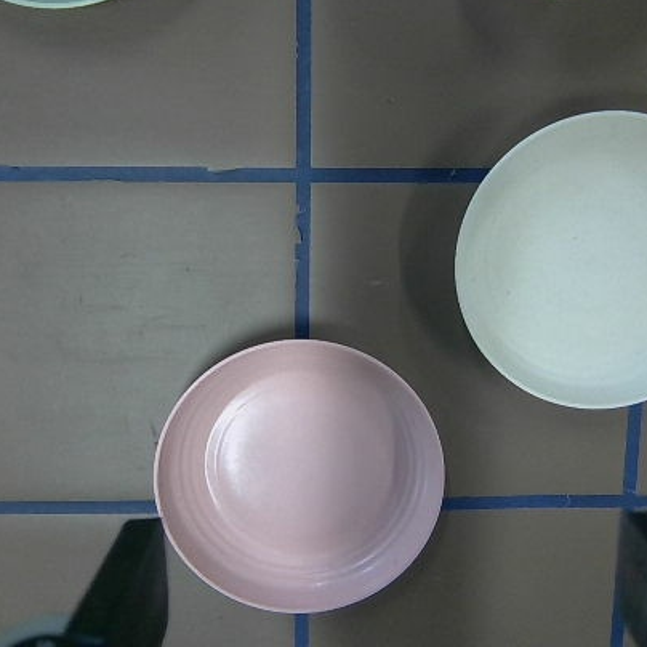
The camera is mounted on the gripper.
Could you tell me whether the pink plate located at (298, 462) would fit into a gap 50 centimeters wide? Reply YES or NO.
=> YES
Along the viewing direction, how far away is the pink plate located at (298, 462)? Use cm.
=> 54 centimeters
